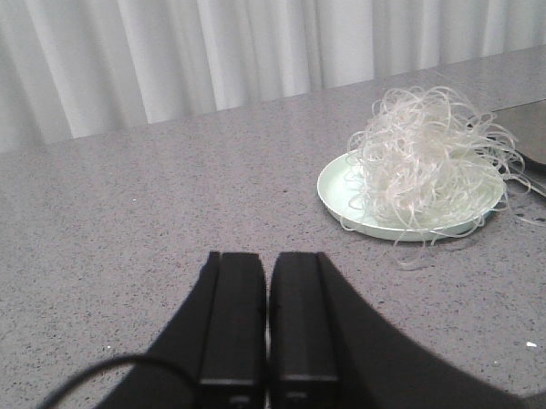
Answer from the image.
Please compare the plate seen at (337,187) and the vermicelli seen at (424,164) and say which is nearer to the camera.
Comparing the plate seen at (337,187) with the vermicelli seen at (424,164), the nearer to the camera is the vermicelli.
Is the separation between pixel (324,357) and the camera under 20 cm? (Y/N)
Y
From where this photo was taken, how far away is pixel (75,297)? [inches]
In this image, the depth of pixel (75,297) is roughly 16.6 in.
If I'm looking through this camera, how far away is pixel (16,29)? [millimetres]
Measured from the camera, pixel (16,29) is 711 mm away.
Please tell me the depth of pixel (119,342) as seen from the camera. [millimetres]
From the viewpoint of this photo, pixel (119,342) is 365 mm away.
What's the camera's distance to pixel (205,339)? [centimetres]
The camera sees pixel (205,339) at a depth of 8.1 cm.
